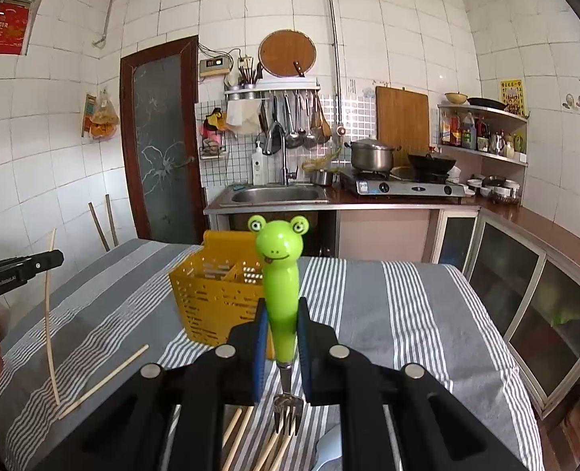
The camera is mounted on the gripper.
Between the point at (448, 112) and the glossy frog-handled fork seen at (282, 298), the greater distance from the camera belongs to the point at (448, 112).
The estimated depth of the point at (374, 318) from the camera is 0.4 m.
Seen from the camera, the point at (306, 62) lies at a depth of 1.3 m.
By my estimate, the point at (154, 172) is 1.6 m from the camera.
From the viewpoint of this photo, the point at (308, 153) is 1.5 m away.
In camera coordinates, the point at (470, 197) has a depth of 1.3 m.
